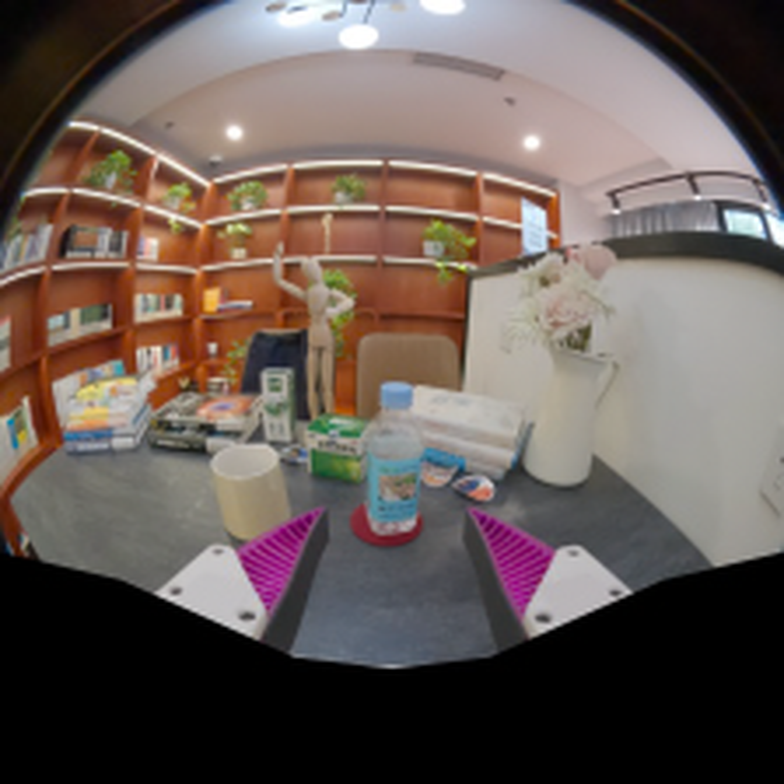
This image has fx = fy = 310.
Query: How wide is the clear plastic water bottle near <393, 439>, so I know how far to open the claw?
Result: approximately 5.2 centimeters
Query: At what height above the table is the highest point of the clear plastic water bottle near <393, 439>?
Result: approximately 16.5 centimeters
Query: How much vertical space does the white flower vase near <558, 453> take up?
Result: approximately 19.6 centimeters
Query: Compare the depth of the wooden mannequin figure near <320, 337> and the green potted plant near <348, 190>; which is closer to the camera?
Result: the wooden mannequin figure
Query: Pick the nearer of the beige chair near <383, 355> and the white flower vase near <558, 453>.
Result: the white flower vase
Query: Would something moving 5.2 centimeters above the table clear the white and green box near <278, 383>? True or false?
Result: false
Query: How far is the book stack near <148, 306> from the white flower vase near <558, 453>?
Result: approximately 251.3 centimeters
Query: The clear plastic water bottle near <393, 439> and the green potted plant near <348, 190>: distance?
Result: approximately 239.8 centimeters
